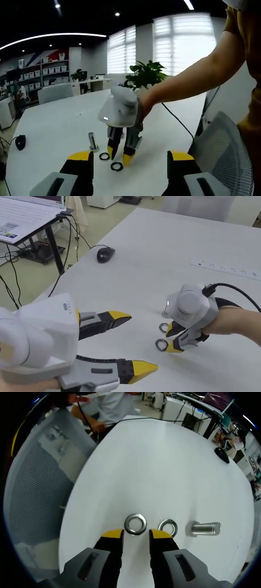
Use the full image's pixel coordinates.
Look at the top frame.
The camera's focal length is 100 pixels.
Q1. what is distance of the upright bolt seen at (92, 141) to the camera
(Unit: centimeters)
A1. 28.5cm.

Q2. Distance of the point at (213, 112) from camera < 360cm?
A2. Yes.

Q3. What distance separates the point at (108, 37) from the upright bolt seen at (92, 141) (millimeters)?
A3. 4943mm.

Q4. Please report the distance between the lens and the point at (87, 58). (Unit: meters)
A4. 5.106m.

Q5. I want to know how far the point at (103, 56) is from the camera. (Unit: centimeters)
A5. 457.6cm.

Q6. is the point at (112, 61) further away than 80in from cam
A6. Yes.

